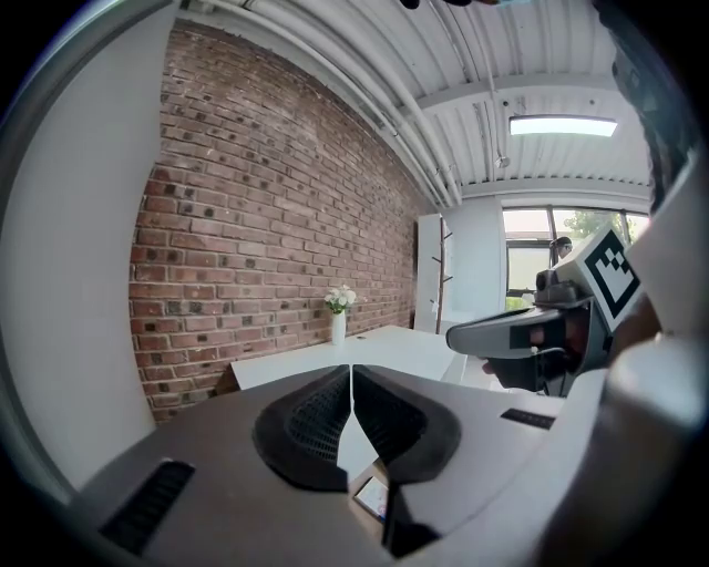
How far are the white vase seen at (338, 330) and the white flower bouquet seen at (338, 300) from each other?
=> 19.0 cm.
